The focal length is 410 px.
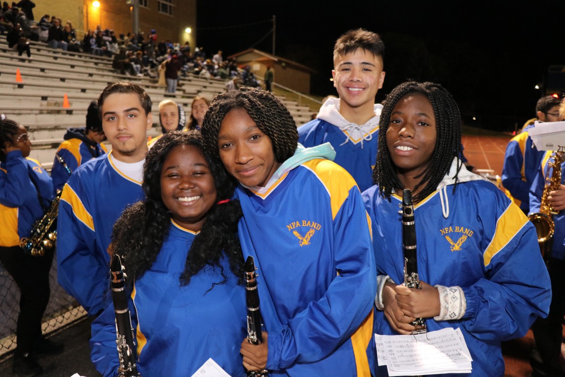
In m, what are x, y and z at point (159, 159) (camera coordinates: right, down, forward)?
(-0.61, -0.15, 2.05)

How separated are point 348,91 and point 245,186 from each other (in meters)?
1.50

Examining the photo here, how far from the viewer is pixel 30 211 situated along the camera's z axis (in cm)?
371

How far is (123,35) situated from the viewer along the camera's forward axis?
22.8m

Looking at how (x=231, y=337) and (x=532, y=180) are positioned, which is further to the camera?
(x=532, y=180)

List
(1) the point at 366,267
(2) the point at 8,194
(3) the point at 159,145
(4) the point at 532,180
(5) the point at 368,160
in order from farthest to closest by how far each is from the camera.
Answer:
(4) the point at 532,180 > (2) the point at 8,194 > (5) the point at 368,160 > (3) the point at 159,145 > (1) the point at 366,267

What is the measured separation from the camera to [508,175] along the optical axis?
15.6 feet

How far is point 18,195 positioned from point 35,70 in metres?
12.3

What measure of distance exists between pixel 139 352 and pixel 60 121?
1100 cm

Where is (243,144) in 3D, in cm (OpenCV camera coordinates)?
(-17, -19, 180)

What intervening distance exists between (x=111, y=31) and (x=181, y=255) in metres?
21.8

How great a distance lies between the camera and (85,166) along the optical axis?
262cm

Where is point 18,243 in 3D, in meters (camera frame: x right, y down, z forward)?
(-2.35, 0.49, 3.64)

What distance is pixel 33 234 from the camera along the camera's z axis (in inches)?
143

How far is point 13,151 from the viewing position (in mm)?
3564

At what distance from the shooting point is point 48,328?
4.48 metres

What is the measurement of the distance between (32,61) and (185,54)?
13.5 m

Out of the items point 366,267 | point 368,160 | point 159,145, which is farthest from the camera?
point 368,160

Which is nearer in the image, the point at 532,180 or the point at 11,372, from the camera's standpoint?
the point at 11,372

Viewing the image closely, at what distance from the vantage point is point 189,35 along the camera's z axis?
35750 millimetres

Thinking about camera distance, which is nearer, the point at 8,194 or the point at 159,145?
the point at 159,145

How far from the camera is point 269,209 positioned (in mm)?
1783

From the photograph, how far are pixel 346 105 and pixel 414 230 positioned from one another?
1672mm
